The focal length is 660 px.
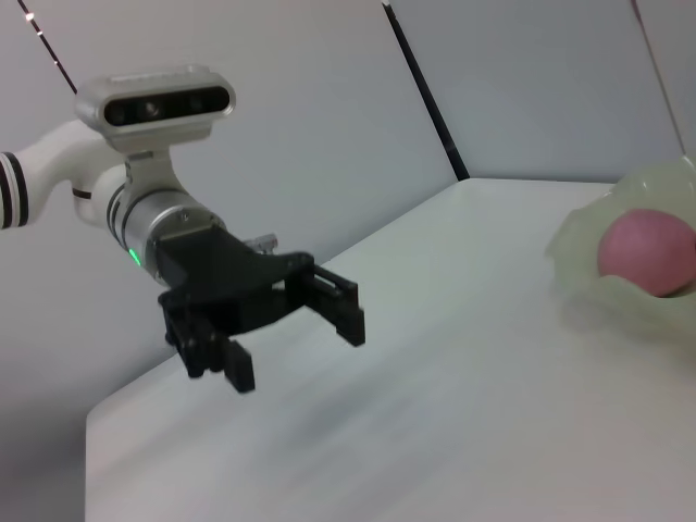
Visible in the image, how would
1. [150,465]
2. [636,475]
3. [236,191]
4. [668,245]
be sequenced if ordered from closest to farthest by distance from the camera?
[636,475] < [668,245] < [150,465] < [236,191]

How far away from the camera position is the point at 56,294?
793mm

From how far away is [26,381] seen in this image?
31.37 inches

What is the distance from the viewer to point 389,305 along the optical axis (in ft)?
2.218

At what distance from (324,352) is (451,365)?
16.6 cm

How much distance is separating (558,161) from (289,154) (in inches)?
13.45

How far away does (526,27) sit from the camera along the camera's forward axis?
68.1 cm

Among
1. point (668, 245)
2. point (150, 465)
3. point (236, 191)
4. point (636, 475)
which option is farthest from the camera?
point (236, 191)

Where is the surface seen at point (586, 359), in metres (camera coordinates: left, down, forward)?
(-0.154, 0.065, 0.442)

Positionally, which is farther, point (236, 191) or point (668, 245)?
point (236, 191)

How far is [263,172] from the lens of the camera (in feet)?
2.851

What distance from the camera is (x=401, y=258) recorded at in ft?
2.571

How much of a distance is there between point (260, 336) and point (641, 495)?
0.507m

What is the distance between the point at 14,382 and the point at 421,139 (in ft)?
1.997

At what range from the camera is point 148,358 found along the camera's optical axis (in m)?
0.845

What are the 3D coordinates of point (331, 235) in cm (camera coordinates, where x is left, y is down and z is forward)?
(3.3, -3.8, 91.6)

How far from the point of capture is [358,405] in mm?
524

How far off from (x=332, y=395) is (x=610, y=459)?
0.257m

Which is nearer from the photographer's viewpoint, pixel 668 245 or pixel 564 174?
pixel 668 245

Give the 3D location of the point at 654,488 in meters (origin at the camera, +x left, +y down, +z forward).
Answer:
(-0.146, 0.110, 0.324)

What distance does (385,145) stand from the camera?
3.015 ft

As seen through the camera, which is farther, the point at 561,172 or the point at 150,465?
the point at 561,172

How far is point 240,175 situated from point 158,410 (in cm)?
31.9
